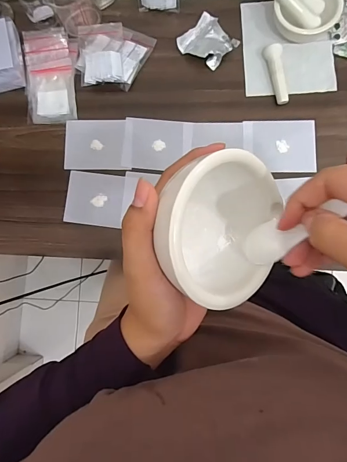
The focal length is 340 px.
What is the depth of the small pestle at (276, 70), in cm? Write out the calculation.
Edge pixels: (272, 44), (279, 105)
Actual span ~ 9.7 cm
Span in the image = sqrt((279 - 272)**2 + (105 - 44)**2) = 61 px
Depth = focal length * actual span / span in the image = 340 * 9.7 / 61 = 54.1 cm
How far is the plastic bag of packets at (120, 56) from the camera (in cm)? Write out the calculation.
Edge pixels: (78, 43), (156, 43)
Actual span ~ 12.6 cm
Span in the image = 156 - 78 = 78 px
Depth = focal length * actual span / span in the image = 340 * 12.6 / 78 = 54.9 cm
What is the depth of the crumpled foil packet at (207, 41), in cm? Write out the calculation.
Edge pixels: (181, 54), (217, 19)
Actual span ~ 8.2 cm
Span in the image = sqrt((217 - 181)**2 + (54 - 19)**2) = 50 px
Depth = focal length * actual span / span in the image = 340 * 8.2 / 50 = 55.8 cm
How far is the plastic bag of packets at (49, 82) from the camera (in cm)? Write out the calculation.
Edge pixels: (46, 29), (53, 123)
Actual span ~ 15.7 cm
Span in the image = sqrt((53 - 46)**2 + (123 - 29)**2) = 94 px
Depth = focal length * actual span / span in the image = 340 * 15.7 / 94 = 56.8 cm
